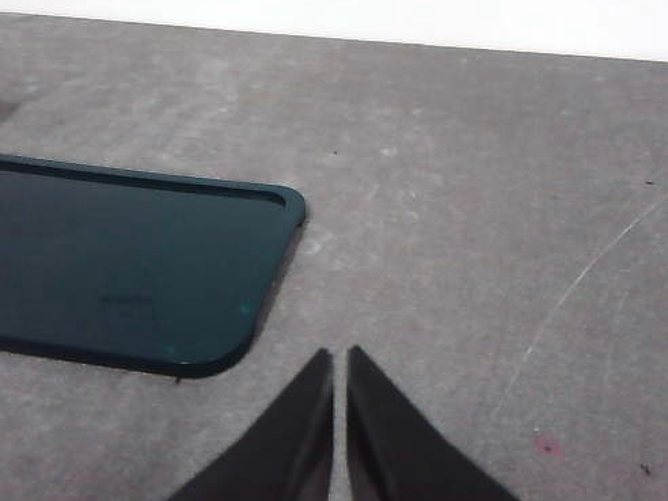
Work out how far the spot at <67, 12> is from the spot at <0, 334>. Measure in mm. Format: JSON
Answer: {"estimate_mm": 593}
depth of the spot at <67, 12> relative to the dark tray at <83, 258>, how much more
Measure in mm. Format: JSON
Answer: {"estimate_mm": 404}
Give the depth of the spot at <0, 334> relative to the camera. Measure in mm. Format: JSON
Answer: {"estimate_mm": 286}
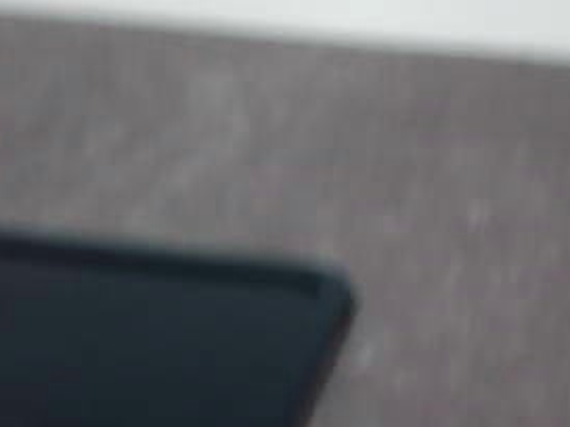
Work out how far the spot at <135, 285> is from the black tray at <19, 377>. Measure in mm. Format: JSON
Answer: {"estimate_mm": 69}
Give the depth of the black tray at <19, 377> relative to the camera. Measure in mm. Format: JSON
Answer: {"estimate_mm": 353}
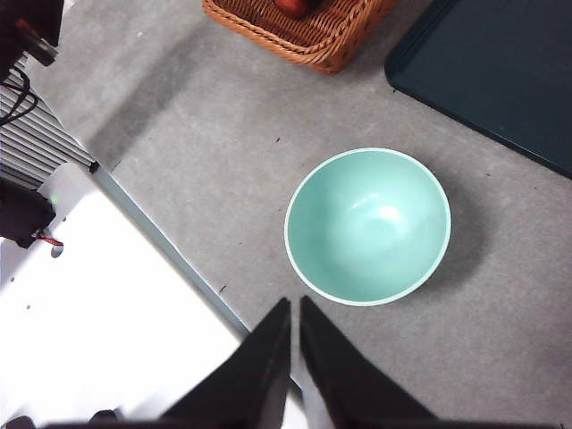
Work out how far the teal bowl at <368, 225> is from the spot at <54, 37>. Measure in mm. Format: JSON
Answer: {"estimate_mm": 326}
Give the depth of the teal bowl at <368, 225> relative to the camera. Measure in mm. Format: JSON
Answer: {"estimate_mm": 341}
